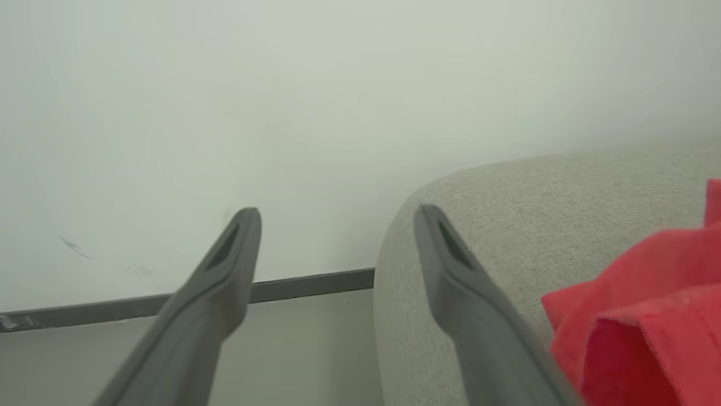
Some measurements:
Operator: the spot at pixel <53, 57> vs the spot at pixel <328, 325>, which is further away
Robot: Farther: the spot at pixel <328, 325>
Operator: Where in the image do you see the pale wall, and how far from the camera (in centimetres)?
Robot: <285, 40>, 45.5 centimetres
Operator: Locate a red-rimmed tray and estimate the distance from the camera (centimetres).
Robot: I can't see the red-rimmed tray here.
